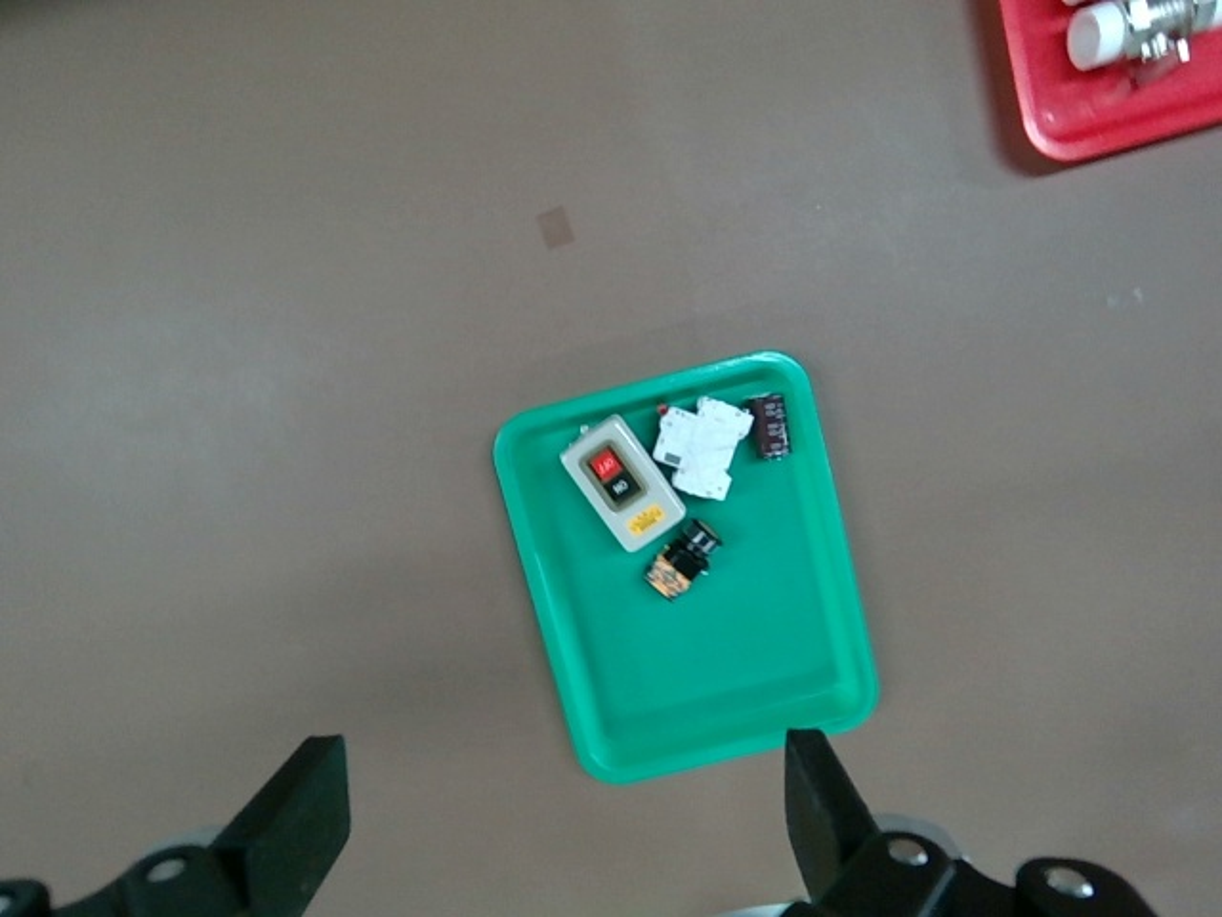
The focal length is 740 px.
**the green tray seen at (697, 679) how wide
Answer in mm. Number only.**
264

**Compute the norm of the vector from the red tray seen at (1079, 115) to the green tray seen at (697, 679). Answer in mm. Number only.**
559

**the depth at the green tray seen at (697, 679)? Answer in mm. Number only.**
652

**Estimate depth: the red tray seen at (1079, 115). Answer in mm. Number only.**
586

